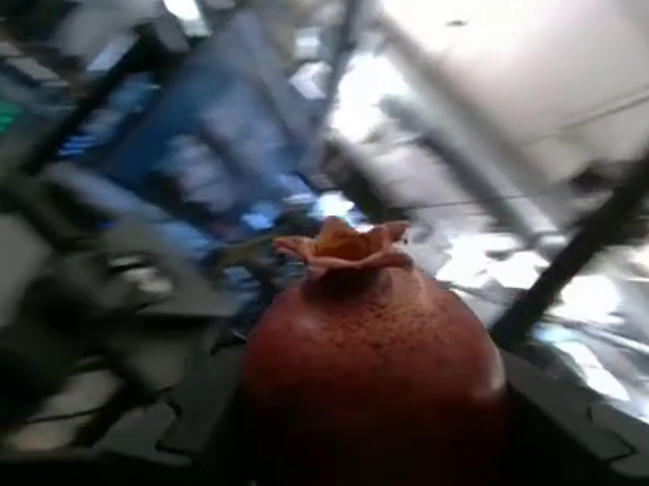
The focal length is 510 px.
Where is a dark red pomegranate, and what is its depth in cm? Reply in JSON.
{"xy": [375, 384], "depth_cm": 7.5}
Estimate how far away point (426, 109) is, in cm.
396.8
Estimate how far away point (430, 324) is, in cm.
7.9
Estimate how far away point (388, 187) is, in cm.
511.2
